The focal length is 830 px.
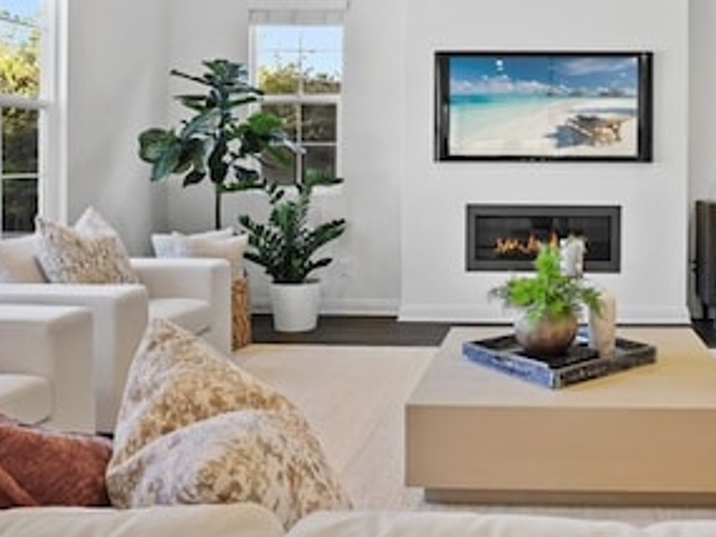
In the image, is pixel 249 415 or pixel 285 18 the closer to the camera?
pixel 249 415

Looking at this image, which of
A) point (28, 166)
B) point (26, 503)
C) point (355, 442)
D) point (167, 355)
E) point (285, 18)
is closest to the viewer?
point (26, 503)

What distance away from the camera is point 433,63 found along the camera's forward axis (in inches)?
219

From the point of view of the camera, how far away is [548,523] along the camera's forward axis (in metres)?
0.89

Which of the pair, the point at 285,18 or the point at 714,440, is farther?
the point at 285,18

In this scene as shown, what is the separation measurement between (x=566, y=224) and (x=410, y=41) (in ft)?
5.41

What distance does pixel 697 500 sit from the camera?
103 inches

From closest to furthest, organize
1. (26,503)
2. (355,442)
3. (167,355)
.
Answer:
(26,503) < (167,355) < (355,442)

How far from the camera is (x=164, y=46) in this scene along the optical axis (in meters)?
6.20

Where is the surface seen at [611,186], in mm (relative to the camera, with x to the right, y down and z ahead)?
(1714, -544, 5399)

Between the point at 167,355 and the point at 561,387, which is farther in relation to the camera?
the point at 561,387

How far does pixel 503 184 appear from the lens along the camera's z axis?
559 centimetres

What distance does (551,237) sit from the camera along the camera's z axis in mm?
5564

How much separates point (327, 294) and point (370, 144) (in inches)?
44.2

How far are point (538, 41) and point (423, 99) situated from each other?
0.88 meters

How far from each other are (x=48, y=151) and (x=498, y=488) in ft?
11.7

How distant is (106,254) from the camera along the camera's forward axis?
413 centimetres

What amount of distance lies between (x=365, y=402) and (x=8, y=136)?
7.98ft

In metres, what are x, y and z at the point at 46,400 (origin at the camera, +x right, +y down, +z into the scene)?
(-0.95, 0.40, 2.96)

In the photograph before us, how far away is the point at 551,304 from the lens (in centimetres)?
283

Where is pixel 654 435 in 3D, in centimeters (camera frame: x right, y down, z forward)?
(91, 52, 250)

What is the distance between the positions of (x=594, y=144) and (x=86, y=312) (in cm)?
347

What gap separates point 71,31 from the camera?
5101 mm
